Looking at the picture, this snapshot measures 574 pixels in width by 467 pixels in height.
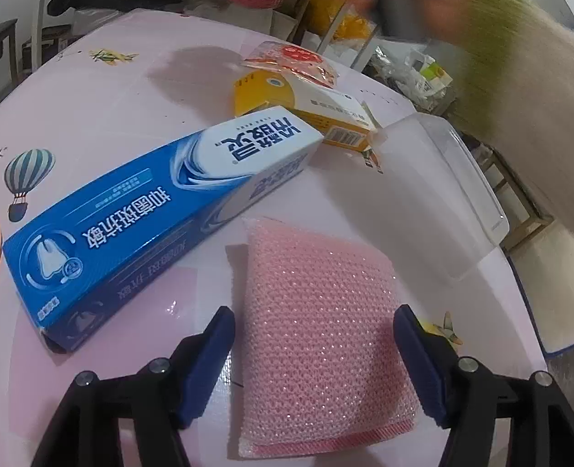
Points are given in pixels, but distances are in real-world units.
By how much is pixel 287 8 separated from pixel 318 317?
1544 millimetres

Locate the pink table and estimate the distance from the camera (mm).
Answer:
[109, 101], 186 mm

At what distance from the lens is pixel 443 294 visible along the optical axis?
0.626ft

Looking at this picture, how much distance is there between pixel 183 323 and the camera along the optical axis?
117 mm

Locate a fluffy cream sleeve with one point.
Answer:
(565, 132)

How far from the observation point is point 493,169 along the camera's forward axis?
1334mm

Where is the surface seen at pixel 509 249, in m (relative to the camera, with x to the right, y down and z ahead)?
(1.237, 0.085, 1.206)

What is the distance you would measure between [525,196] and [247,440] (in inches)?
50.76

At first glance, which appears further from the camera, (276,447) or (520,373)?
(520,373)

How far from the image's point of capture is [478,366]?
0.06m

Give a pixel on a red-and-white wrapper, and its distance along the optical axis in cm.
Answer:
[292,59], 32.2 cm

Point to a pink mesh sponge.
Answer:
(319,338)

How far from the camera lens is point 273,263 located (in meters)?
0.12

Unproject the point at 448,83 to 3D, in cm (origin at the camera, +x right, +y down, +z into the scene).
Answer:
(96.7, -94.0, 133.8)

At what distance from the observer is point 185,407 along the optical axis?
6.4cm

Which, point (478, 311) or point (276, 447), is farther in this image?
point (478, 311)

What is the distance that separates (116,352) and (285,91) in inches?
8.82

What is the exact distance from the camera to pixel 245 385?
0.312 ft

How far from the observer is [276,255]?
0.12 m

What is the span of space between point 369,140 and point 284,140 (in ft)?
0.40

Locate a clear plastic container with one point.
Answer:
[442,187]

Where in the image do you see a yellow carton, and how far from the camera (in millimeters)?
(296, 101), 218 millimeters
